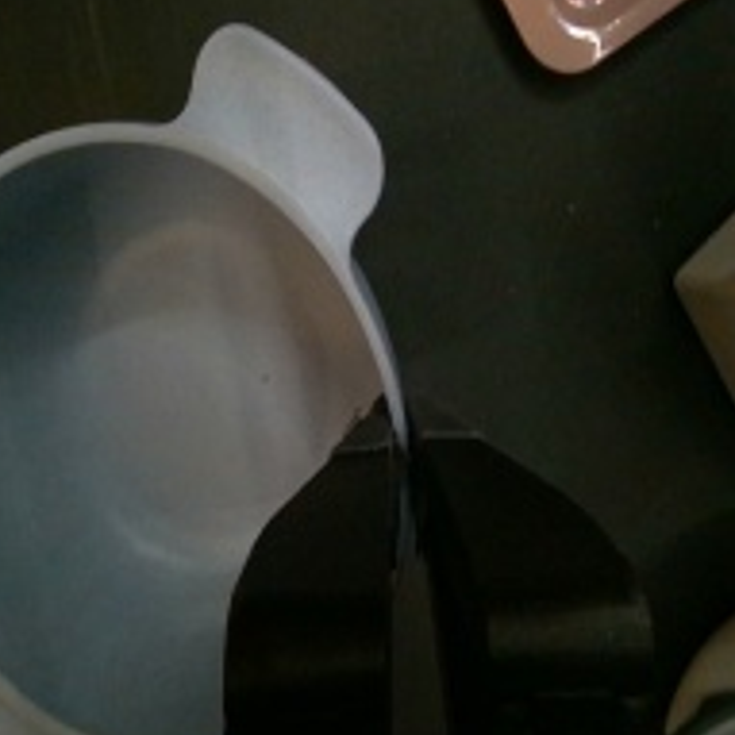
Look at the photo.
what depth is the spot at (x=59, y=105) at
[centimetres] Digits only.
19.7
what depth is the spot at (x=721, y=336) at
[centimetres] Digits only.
18.9
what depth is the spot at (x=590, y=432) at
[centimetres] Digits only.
21.4
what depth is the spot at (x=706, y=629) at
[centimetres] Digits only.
22.5
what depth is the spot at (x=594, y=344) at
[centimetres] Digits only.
21.0
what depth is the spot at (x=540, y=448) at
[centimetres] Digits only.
21.4
